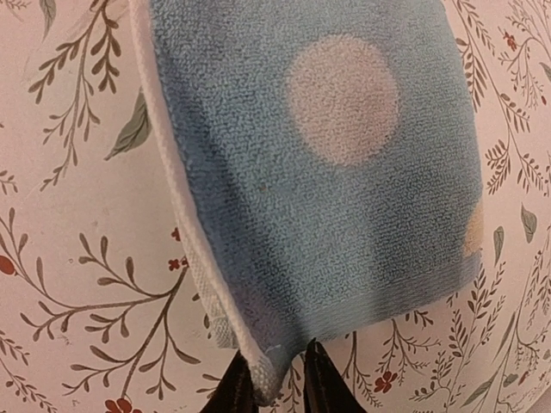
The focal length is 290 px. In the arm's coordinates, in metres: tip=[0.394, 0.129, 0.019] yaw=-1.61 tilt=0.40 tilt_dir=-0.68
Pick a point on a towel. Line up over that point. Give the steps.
Towel: at (312, 120)
Spot straight below the gripper: (277, 346)
Offset right in the image ≈ 0.014 m
Offset up in the image ≈ 0.079 m
Image right, in the arm's axes = (cos(yaw), sin(yaw)) = (cos(-1.61), sin(-1.61)) = (-0.039, -0.999)
Image up, in the arm's axes = (-sin(yaw), cos(yaw)) = (0.999, -0.039)
Move = offset right × image right + offset up × image up = 0.014 × (-0.039, -0.999) + 0.079 × (0.999, -0.039) = (0.078, -0.017) m
Goal = tip + move = (0.394, 0.129) + (0.078, -0.017) = (0.472, 0.112) m
Distance to move = √(0.078² + (-0.017)²) = 0.080 m
Lined up before moving (within 0.02 m)? 0.080 ≥ 0.02, so no
